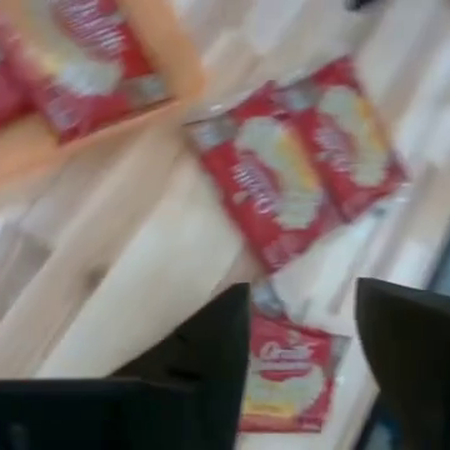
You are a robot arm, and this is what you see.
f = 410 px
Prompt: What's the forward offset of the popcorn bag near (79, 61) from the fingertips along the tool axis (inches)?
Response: 8.7 inches.

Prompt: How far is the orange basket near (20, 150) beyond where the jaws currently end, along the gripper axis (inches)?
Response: 8.6 inches.

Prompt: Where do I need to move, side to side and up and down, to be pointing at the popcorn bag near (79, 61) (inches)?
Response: Left by 5.7 inches and up by 2.8 inches.

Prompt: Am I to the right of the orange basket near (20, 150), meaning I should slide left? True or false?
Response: True.

